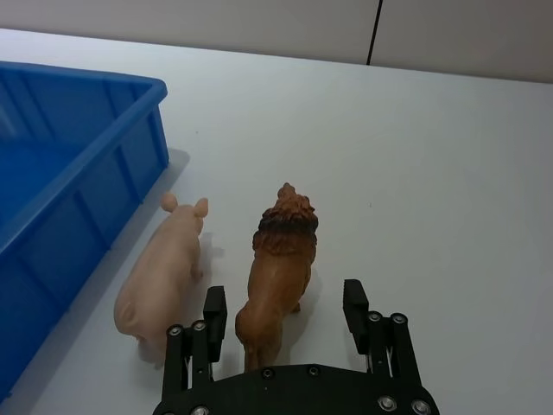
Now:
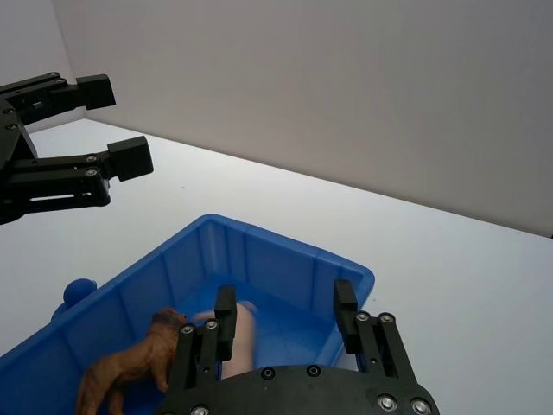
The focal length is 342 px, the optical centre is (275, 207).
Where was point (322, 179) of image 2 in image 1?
[152, 44]
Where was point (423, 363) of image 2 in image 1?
[239, 169]
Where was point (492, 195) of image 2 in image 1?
[311, 30]
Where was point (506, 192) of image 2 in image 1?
[321, 23]
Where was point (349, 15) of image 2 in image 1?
out of view
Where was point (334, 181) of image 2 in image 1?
[165, 44]
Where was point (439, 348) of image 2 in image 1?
[254, 156]
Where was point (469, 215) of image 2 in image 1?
[296, 56]
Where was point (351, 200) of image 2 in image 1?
[180, 57]
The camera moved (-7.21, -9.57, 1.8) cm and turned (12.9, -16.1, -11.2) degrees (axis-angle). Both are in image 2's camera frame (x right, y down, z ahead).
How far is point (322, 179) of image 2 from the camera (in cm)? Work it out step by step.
Same point in image 1: (152, 44)
Lens distortion: small
Corrected for the turn = (152, 44) rotated by (-12.9, 16.1, 11.2) degrees = (280, 126)
Parallax in y = 126 - 179 = -53 px
Pixels from centre = 126 - 207 = -81 px
Depth = (focal length * move down - pixels from centre * move ahead) / parallax = (342 * (-9.57) - (-81) * 1.8) / (-53) = (-3272.94 - (-145.8)) / (-53) = -3127.14 / (-53) = 59.0 cm
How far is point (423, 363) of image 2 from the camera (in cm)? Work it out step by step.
Same point in image 1: (239, 169)
Lens distortion: small
Corrected for the turn = (239, 169) rotated by (-12.9, 16.1, 11.2) degrees = (336, 250)
Parallax in y = 250 - 363 = -113 px
Pixels from centre = 250 - 207 = 43 px
Depth = (focal length * move down - pixels from centre * move ahead) / parallax = (342 * (-9.57) - 43 * 1.8) / (-113) = (-3272.94 - 77.4) / (-113) = -3350.34 / (-113) = 29.6 cm
